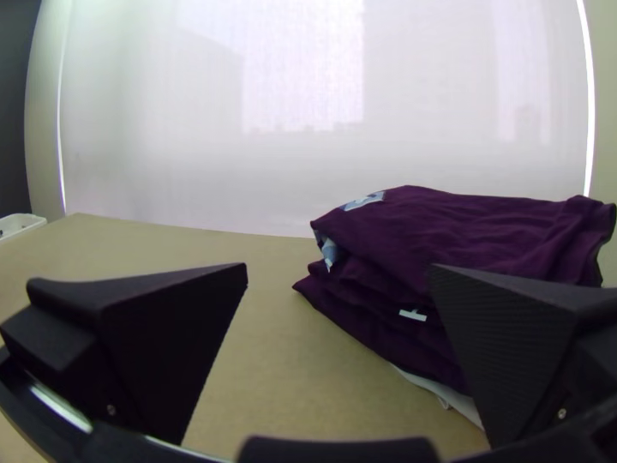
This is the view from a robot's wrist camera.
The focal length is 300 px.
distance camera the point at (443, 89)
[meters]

0.542m

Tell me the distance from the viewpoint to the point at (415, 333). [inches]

8.9in

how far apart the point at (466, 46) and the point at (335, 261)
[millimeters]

567mm

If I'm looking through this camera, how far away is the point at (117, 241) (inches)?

21.9in

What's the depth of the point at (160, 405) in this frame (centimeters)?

5.9cm

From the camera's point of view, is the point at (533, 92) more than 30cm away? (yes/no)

yes

